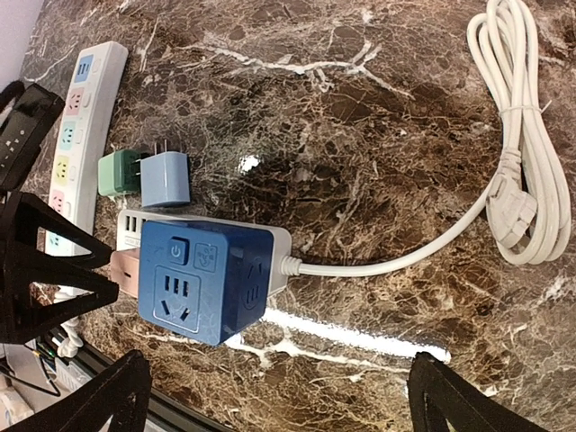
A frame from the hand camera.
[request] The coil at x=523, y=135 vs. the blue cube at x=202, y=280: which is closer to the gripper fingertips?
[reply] blue cube
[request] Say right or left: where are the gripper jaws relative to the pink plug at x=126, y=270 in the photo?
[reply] right
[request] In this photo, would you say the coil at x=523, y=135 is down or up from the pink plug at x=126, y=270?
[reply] up
